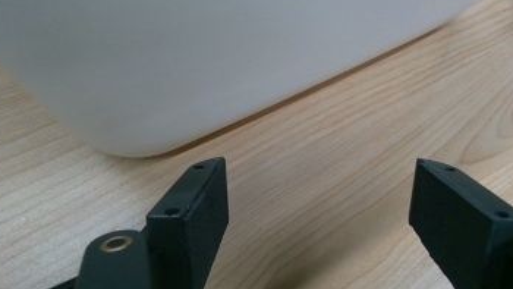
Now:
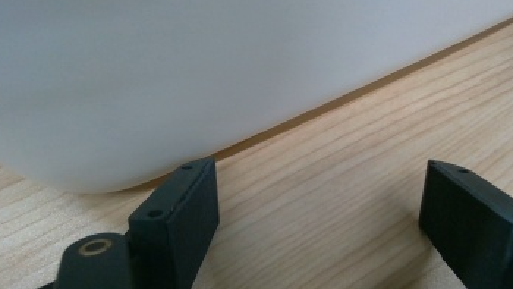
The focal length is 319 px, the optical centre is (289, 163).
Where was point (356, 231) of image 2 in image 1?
[322, 181]
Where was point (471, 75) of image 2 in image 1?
[405, 71]
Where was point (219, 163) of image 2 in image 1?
[222, 136]
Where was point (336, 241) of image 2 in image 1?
[308, 188]
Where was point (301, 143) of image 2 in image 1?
[282, 121]
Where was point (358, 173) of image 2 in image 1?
[323, 143]
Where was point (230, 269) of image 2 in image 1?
[237, 208]
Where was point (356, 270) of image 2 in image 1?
[322, 207]
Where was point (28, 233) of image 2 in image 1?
[84, 188]
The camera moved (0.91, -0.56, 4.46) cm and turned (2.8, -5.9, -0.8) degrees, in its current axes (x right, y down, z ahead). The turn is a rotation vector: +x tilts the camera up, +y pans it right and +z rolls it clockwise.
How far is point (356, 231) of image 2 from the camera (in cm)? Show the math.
Match in image 1: (322, 181)
Lens distortion: small
With the camera's turn undone = (322, 181) rotated by (-2.8, 5.9, 0.8) degrees = (356, 198)
Parallax in y = 198 - 231 = -33 px
Pixels from centre = 198 - 163 = 35 px
Depth = (focal length · move down - pixels from centre · move ahead) / parallax = (319 · (-0.56) - 35 · 4.46) / (-33) = (-178.64 - 156.1) / (-33) = -334.74 / (-33) = 10.1 cm
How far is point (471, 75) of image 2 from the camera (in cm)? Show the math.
Match in image 1: (405, 71)
Lens distortion: small
With the camera's turn undone = (405, 71) rotated by (-2.8, 5.9, 0.8) degrees = (443, 86)
Parallax in x = 443 - 471 = -28 px
Pixels from centre = 443 - 289 = 154 px
Depth = (focal length · move right - pixels from centre · move ahead) / parallax = (319 · 0.91 - 154 · 4.46) / (-28) = (290.29 - 686.84) / (-28) = -396.55 / (-28) = 14.2 cm
